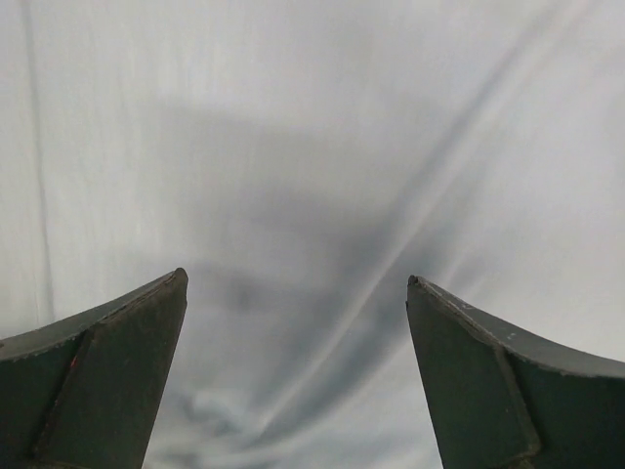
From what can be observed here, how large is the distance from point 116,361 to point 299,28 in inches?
6.58

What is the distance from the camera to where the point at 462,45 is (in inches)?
8.12

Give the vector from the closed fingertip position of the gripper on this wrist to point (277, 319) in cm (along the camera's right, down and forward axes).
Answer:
(-1.3, 3.0, 7.1)

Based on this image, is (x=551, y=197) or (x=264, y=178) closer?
(x=264, y=178)

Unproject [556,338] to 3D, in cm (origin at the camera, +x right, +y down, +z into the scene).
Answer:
(17.4, 7.2, 26.9)

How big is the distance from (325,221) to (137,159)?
0.101 metres

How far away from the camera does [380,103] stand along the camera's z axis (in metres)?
0.204

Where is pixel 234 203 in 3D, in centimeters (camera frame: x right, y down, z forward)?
(-4.0, -1.7, 20.0)

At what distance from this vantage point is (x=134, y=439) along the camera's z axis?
0.352 ft

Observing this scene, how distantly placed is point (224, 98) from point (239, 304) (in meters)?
0.109

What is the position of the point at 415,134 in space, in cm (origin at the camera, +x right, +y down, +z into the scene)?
(5.8, -5.7, 21.2)

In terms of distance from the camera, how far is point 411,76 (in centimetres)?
20.4

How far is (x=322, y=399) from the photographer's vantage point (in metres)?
0.239

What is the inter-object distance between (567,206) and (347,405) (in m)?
0.192

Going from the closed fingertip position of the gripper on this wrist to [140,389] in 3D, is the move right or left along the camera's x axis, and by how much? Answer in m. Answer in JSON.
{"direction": "left", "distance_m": 0.044}

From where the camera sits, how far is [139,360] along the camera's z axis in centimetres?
11.0

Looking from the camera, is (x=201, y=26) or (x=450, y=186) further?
(x=450, y=186)

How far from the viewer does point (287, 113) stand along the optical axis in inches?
7.68

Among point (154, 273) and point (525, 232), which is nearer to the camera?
point (154, 273)

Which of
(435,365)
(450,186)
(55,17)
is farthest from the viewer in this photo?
(450,186)

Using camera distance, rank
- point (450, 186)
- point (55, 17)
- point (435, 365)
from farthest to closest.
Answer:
point (450, 186) > point (55, 17) > point (435, 365)

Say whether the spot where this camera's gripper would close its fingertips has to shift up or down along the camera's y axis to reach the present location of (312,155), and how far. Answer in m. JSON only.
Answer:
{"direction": "up", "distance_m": 0.061}

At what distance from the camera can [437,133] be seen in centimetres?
21.5

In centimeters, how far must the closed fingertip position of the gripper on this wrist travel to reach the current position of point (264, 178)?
7.3

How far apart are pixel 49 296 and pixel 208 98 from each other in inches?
5.04

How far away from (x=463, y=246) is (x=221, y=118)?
160 mm

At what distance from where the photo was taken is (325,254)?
217mm
